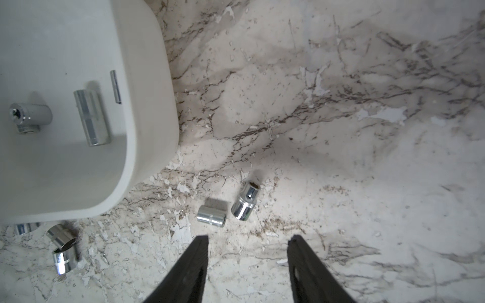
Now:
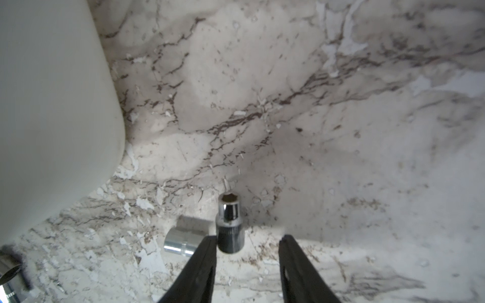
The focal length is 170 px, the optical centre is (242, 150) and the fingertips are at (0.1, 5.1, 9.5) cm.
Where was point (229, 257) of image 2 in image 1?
[241, 231]
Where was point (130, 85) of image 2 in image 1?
[184, 108]
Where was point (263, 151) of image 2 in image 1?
[267, 152]
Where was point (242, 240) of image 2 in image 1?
[251, 216]
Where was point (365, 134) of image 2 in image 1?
[331, 143]
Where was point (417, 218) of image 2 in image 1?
[369, 200]
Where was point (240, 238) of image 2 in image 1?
[250, 215]
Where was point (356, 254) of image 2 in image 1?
[331, 227]
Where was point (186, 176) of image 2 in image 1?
[215, 168]
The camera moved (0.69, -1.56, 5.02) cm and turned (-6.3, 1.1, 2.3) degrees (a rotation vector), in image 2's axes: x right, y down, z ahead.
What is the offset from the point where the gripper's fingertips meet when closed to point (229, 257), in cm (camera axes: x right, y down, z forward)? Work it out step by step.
Match in image 1: (241, 231)
Lens distortion: small
Without the rotation = (241, 231) rotated by (6.3, -1.1, -2.3) degrees = (241, 209)
Parallax in y = 209 - 257 = -48 px
Pixels from centre = 209 - 150 = 59 px
Depth = (focal length × move down - pixels from centre × move ahead) / parallax = (170 × (-1.56) - 59 × 5.02) / (-48) = (-265.2 - 296.18) / (-48) = -561.38 / (-48) = 11.7 cm
Right of the camera ≈ -0.9 cm
Down from the camera ≈ 6.9 cm
From the fingertips = (right, down, depth) - fingertips = (-0.9, 6.9, 11.7) - (0.1, 5.1, 9.5) = (-1.0, 1.8, 2.2) cm
If I closed now, would that point be between the fingertips? no
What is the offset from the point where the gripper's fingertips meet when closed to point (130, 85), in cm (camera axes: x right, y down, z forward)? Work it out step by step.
Match in image 1: (184, 108)
Lens distortion: small
Without the rotation = (184, 108) rotated by (6.3, -1.1, -2.3) degrees = (176, 90)
Parallax in x = 176 - 130 = 46 px
Pixels from centre = 176 - 242 = -66 px
Depth = (focal length × move right - pixels from centre × move ahead) / parallax = (170 × 0.69 - (-66) × 5.02) / 46 = (117.3 - (-331.32)) / 46 = 448.62 / 46 = 9.8 cm
Right of the camera ≈ -6.5 cm
Down from the camera ≈ -3.4 cm
From the fingertips = (right, down, depth) - fingertips = (-6.5, -3.4, 9.8) - (0.1, 5.1, 9.5) = (-6.6, -8.5, 0.3) cm
If I closed now, would that point be between the fingertips? no
